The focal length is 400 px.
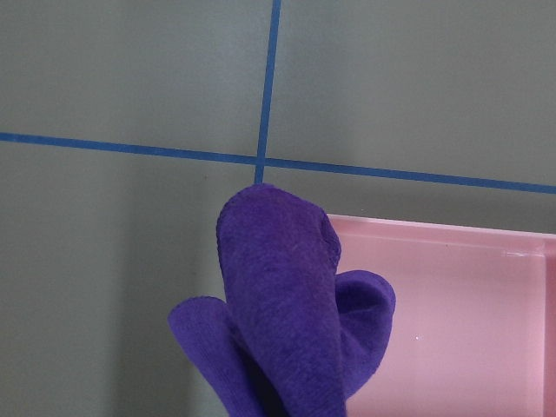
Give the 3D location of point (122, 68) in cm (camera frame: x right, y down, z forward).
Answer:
(-19.1, -17.0, 49.0)

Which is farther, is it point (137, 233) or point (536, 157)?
point (536, 157)

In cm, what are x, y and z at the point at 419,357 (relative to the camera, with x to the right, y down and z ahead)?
(16.3, 17.5, 46.6)

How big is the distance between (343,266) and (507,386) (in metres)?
0.237

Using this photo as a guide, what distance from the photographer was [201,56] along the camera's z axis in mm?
496

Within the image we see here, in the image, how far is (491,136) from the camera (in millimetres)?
503

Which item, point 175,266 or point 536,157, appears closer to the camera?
point 175,266

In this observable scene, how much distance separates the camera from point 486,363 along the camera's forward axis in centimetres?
46.9

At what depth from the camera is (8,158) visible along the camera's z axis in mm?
471

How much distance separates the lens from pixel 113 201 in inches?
18.58

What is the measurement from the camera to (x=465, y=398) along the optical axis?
1.521 feet

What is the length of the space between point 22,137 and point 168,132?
0.172m

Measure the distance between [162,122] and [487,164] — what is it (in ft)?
1.322

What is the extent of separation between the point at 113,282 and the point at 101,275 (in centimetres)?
1.6

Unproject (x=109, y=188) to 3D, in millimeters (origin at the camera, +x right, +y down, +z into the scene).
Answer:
(-200, -23, 473)

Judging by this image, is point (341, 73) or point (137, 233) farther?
point (341, 73)

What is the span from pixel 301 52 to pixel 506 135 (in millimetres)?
278

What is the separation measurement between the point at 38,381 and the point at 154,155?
0.285 m

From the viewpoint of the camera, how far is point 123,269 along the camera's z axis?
1.521 ft

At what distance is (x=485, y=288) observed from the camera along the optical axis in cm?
47.9

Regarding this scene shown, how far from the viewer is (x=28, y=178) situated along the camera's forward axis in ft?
1.541
